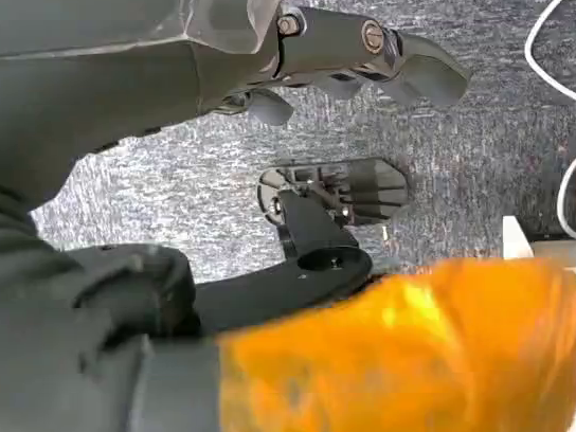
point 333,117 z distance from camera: 67 cm
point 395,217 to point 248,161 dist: 25 cm
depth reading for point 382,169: 66 cm
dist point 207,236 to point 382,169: 34 cm
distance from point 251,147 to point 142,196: 24 cm
